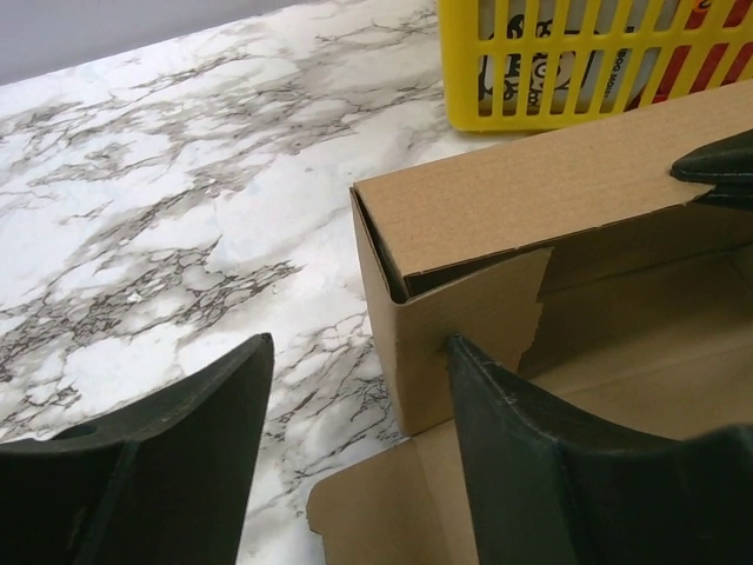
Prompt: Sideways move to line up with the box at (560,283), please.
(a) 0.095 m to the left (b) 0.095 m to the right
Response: (b) 0.095 m to the right

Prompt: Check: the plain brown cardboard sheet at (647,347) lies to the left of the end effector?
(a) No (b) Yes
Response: (a) No

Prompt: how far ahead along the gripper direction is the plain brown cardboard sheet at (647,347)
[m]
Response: 0.030 m.

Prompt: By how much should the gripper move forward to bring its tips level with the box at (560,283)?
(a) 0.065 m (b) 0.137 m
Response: (a) 0.065 m

